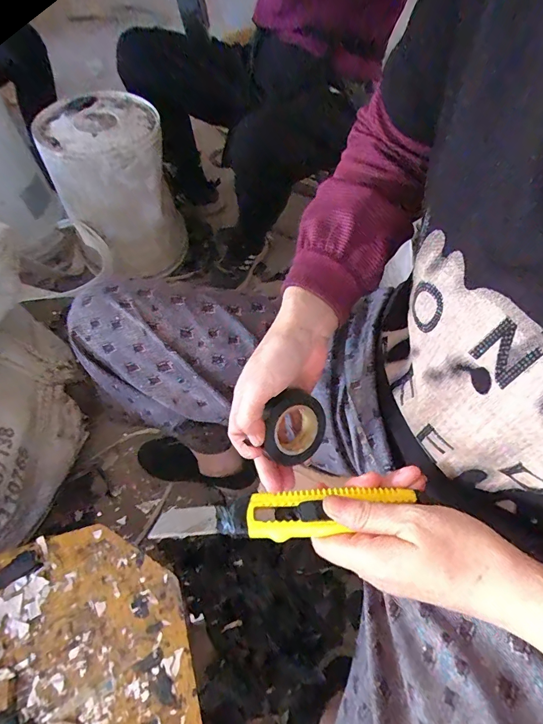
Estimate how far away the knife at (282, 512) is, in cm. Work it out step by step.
Edges: (158, 519), (414, 503)
Actual size parallel to the image plane: about 17.4 cm
Size in the image = sqrt((414 - 158)^2 + (519 - 503)^2) = 256 px
Focal length: about 380 px
Distance = focal length * actual size / size in the image = 380 * 17.4 / 256 = 25.8 cm
